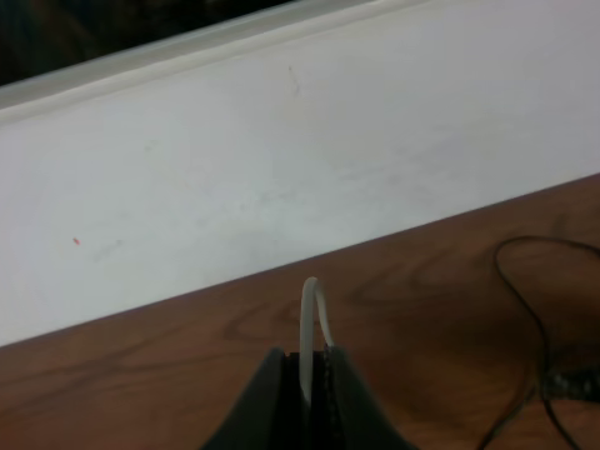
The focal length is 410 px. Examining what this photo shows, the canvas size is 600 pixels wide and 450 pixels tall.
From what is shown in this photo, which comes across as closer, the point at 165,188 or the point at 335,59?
the point at 335,59

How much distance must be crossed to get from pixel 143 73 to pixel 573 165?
2.207 feet

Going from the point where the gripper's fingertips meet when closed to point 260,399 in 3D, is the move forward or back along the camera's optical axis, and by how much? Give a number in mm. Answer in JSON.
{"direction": "back", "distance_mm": 27}

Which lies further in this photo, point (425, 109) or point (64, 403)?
point (64, 403)

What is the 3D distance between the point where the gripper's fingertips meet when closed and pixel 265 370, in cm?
1.8

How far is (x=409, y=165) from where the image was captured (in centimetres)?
60.7

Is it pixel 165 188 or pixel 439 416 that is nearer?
pixel 439 416

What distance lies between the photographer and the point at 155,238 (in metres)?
0.610

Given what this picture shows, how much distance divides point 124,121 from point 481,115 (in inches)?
18.89

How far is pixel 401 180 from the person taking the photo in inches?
24.48

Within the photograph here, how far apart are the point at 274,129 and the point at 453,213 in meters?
0.348

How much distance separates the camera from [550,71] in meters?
0.549

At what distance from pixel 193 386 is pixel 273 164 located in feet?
1.082

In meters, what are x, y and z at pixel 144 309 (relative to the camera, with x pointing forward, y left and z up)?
(0.691, 0.263, -0.143)

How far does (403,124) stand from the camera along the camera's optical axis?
1.842ft

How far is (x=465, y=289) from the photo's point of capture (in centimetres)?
58.7

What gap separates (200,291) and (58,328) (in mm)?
252

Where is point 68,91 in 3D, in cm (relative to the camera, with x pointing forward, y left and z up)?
(46.2, 26.3, 15.1)

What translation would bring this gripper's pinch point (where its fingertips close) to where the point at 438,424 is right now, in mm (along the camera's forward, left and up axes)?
(371, -160, -198)

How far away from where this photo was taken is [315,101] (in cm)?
51.9

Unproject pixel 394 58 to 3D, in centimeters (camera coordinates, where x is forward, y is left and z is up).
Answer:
(49.9, -11.7, 20.7)

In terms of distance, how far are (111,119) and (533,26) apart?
536mm

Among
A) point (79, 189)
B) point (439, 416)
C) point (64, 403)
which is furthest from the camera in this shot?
point (64, 403)

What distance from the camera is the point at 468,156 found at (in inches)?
24.26

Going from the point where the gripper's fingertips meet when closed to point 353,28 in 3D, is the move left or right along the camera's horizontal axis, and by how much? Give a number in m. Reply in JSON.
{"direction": "right", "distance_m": 0.061}

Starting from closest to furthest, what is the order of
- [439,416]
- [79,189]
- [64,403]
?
[439,416] < [79,189] < [64,403]

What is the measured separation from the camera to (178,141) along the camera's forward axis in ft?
1.708
